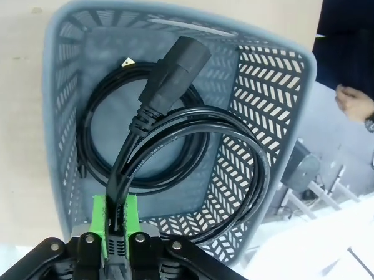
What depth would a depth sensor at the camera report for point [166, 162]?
30.5 centimetres

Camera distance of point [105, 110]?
26.1 centimetres

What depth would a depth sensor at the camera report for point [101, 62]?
23.4 centimetres

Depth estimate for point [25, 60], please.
21.9 centimetres

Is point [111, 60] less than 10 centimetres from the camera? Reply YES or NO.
NO

